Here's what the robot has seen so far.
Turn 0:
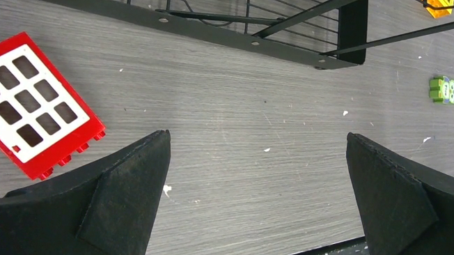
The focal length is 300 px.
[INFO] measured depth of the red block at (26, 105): 23 centimetres
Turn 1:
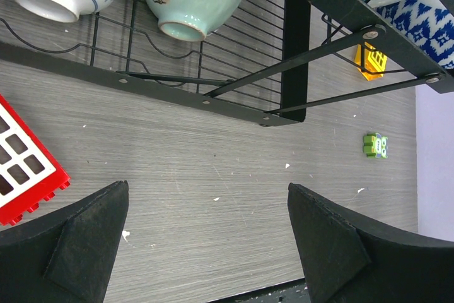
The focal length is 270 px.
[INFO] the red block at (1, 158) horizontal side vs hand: left
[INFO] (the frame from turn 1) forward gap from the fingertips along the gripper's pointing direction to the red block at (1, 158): 6 centimetres
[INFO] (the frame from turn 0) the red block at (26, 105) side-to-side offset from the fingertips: left by 18 centimetres
